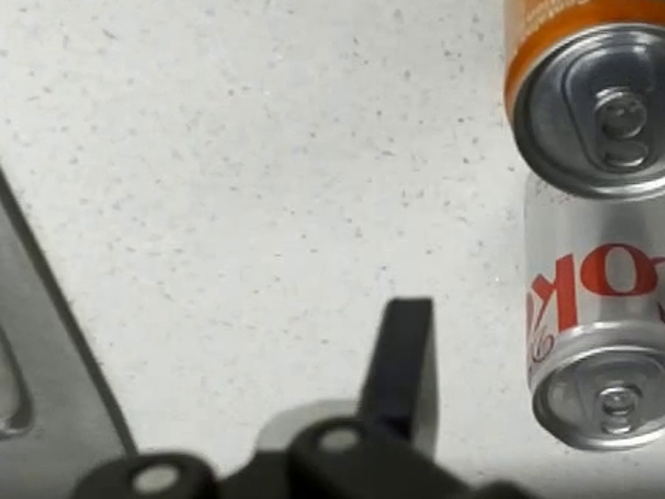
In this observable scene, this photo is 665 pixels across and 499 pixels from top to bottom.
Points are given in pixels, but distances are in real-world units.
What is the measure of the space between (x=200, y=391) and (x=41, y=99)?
0.172 meters

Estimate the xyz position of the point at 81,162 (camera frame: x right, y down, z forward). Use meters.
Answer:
(-0.092, -0.033, 0.413)

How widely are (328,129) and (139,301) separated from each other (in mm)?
131

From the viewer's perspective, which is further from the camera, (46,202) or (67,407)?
(67,407)

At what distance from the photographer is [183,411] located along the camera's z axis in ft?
1.710

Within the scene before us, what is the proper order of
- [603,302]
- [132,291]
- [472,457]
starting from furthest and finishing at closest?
[472,457] → [132,291] → [603,302]

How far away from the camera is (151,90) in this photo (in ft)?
1.258

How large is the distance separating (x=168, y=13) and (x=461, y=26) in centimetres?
9.8

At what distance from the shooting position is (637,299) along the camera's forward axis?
0.306 meters

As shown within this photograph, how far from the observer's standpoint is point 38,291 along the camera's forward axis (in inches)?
18.35

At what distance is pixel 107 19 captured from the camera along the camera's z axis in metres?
0.364

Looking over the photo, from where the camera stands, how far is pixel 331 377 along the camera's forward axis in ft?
1.608

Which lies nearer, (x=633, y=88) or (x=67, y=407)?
(x=633, y=88)

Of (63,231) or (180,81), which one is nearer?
(180,81)

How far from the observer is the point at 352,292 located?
44.7cm

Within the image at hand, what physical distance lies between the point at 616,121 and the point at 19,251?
28.6 cm

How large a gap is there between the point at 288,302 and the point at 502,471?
157 mm

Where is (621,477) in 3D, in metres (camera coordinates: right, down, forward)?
(0.149, 0.118, 0.523)

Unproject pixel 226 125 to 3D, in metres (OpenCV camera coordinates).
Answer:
(-0.038, -0.046, 0.391)

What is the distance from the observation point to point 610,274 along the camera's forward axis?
1.032ft

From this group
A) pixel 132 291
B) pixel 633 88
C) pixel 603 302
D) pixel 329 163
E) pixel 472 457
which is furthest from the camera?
pixel 472 457

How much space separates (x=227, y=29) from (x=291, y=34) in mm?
21

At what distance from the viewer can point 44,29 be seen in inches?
14.59
